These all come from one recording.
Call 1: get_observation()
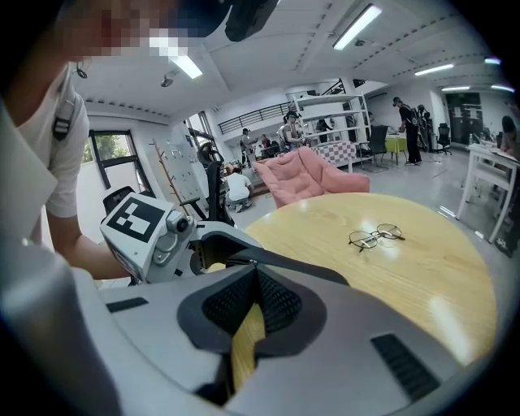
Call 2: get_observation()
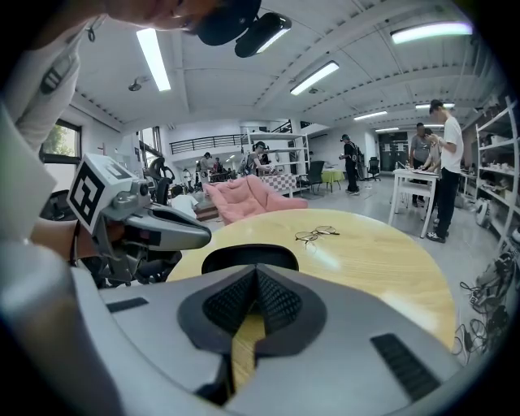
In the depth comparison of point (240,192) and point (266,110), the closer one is point (240,192).
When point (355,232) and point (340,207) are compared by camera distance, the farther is point (340,207).
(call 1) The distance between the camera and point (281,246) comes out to 0.28 m.
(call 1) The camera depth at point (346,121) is 3.85 m.
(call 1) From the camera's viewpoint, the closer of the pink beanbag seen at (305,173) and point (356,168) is the pink beanbag seen at (305,173).
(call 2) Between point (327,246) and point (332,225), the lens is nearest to point (327,246).
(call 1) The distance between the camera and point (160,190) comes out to 2.30 m.
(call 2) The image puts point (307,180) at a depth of 3.03 m.
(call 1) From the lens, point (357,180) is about 0.75 m away.
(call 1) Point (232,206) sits 2.66 m from the camera.
